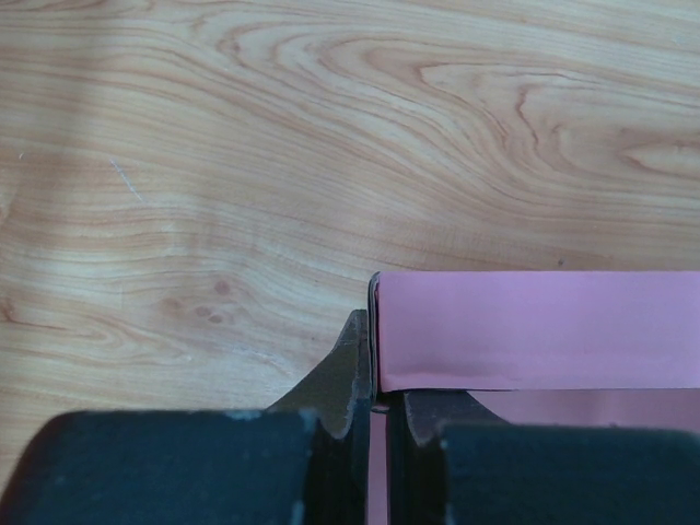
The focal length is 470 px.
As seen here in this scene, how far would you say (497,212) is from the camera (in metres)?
0.171

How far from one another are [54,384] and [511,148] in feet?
0.611

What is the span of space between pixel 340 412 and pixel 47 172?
166 mm

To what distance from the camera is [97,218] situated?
18.0cm

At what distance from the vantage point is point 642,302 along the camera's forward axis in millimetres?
84

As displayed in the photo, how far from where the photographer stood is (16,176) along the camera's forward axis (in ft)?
0.605

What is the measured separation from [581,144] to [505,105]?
0.032m

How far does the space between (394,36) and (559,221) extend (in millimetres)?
94

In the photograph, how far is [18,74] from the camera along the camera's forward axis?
0.621ft

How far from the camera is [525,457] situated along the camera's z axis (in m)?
0.031

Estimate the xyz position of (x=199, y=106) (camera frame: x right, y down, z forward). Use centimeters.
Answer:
(-5.6, -5.9, 18.3)

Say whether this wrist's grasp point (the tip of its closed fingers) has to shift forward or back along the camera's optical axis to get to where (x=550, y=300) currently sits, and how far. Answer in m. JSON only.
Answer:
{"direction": "back", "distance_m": 0.063}

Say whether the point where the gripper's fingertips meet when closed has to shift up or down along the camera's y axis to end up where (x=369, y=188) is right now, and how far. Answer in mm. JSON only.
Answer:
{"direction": "up", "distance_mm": 46}

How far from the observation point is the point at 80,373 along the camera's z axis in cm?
17.4

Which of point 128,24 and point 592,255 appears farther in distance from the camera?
point 128,24

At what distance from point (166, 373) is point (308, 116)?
10.7 centimetres

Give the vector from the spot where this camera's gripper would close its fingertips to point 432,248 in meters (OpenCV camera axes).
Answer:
(0.020, -0.024, 0.022)

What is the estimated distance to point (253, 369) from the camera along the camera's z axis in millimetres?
170

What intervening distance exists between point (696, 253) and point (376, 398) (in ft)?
0.487

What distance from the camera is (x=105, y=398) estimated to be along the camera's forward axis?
0.172 meters

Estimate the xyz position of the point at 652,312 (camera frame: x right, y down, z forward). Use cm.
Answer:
(5.6, 0.9, 8.4)

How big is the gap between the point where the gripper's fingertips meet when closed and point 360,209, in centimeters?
4.6

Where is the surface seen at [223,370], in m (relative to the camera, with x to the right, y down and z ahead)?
(-0.044, 0.038, 0.171)
